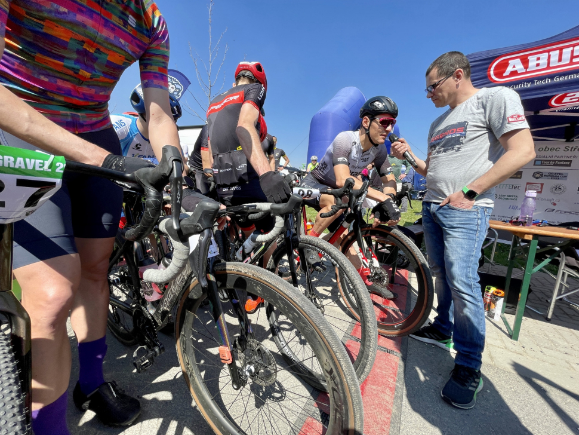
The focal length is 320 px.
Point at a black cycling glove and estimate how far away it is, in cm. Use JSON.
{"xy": [125, 164], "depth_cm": 66.3}
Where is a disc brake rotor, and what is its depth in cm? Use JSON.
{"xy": [258, 364], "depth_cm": 95.6}
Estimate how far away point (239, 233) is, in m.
1.678
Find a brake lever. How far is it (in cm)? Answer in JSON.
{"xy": [176, 194], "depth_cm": 67.1}
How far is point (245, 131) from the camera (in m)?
1.343
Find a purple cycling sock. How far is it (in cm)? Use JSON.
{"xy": [91, 364], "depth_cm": 103.6}
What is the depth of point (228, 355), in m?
0.927
